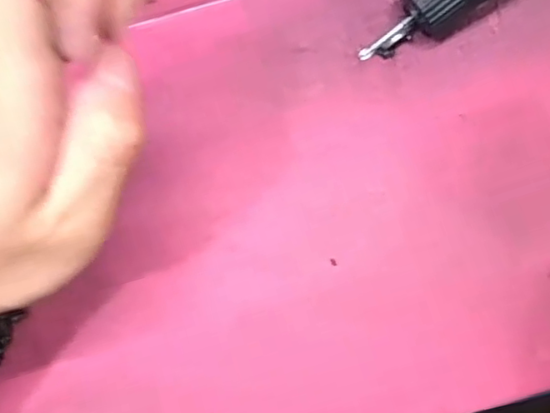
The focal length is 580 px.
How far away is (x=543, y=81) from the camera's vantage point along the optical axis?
301mm

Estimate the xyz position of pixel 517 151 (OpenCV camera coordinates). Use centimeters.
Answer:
(11.7, -2.7, 29.1)

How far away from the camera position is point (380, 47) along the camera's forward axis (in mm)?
302

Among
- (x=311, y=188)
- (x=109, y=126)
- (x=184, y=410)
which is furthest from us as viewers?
(x=311, y=188)

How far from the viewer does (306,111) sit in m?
0.292

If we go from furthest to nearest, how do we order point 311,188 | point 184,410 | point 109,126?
point 311,188
point 184,410
point 109,126

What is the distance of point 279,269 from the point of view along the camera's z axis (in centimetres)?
27.0

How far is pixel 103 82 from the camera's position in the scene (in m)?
0.157

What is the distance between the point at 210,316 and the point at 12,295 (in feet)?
0.337

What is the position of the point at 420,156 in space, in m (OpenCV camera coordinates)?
(0.069, -0.024, 0.287)

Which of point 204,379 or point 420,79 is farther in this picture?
point 420,79

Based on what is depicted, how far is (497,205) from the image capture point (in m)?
0.283

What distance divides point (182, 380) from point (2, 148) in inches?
5.91

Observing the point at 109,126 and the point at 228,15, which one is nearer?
the point at 109,126

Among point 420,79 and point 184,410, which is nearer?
point 184,410

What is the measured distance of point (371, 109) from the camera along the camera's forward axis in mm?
295

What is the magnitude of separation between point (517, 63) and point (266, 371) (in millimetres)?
199

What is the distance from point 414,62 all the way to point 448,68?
17 millimetres

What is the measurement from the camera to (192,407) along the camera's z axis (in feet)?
0.838

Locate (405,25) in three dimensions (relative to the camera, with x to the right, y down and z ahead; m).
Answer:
(0.065, -0.092, 0.298)

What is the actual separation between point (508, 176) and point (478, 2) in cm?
8.7

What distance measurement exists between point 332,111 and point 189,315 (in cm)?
12.2

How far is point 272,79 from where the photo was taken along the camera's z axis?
29.6 cm
